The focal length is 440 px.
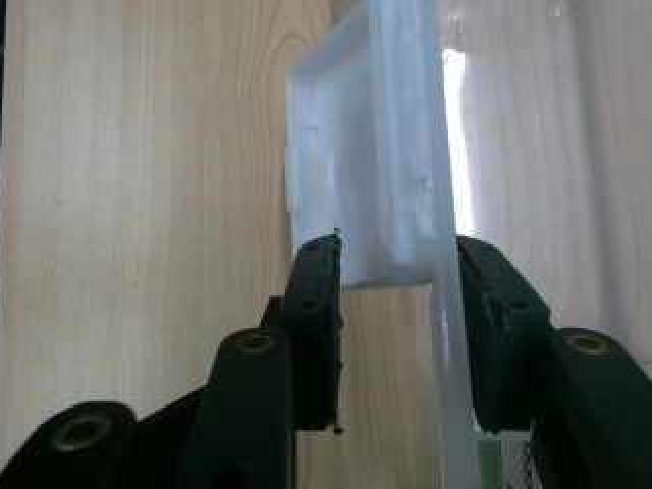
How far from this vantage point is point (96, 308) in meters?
0.185

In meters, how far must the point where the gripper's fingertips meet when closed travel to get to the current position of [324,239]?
0.019

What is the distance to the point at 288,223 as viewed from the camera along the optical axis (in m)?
0.183

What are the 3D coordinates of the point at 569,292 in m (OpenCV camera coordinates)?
(0.096, 0.019, 0.169)

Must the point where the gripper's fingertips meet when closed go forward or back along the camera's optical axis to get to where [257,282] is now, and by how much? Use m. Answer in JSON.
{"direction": "forward", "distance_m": 0.070}

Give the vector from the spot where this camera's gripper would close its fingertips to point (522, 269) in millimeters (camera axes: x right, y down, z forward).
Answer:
(62, 4, 60)

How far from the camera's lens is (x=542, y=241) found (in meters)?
0.172

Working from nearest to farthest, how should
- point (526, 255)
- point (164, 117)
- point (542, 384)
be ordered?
point (542, 384) < point (526, 255) < point (164, 117)

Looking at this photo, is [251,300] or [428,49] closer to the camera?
[428,49]

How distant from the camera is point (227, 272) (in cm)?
18.3

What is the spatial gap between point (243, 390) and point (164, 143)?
0.155 m

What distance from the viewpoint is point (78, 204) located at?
0.192 metres

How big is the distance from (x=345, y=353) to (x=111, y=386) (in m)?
0.094

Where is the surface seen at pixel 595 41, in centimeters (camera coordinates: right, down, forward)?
(11.5, -8.7, 18.0)

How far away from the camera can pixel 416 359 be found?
17.1 centimetres

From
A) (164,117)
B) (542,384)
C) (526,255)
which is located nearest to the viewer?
(542,384)

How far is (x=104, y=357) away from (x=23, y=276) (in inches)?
1.91

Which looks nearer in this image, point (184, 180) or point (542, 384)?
point (542, 384)

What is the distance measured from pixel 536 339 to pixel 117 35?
0.210 m

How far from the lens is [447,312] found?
0.083 meters

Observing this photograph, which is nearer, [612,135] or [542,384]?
[542,384]

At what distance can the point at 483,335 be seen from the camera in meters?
0.076

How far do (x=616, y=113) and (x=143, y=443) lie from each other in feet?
0.663

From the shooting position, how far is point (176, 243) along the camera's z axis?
0.186m

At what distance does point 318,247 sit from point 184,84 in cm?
12.7

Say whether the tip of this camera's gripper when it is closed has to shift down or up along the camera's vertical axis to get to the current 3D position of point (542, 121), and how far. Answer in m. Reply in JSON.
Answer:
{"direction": "up", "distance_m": 0.058}

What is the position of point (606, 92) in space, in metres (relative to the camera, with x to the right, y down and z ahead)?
(0.118, -0.064, 0.177)
